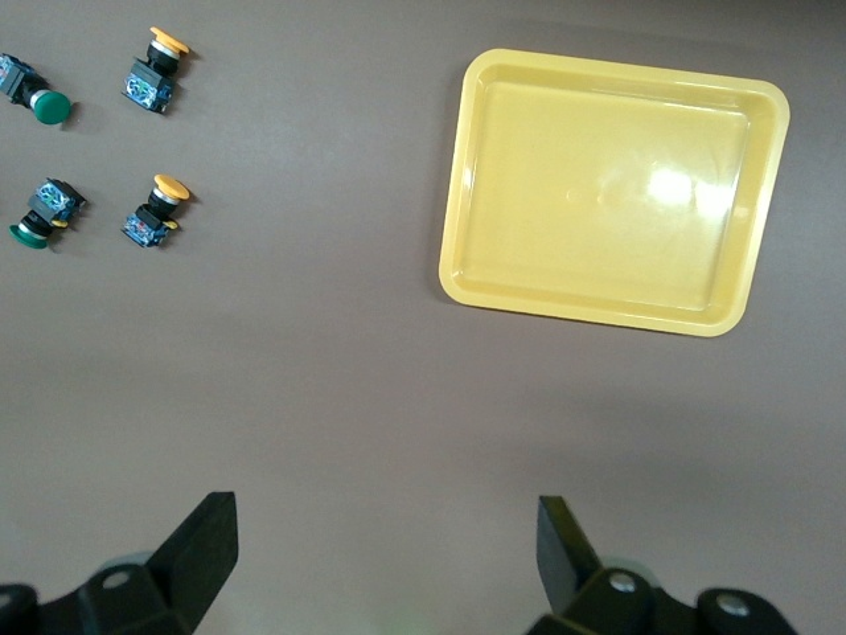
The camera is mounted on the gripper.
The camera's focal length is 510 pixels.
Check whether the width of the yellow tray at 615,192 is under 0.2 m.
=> no
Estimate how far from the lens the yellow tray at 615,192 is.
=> approx. 0.558 m
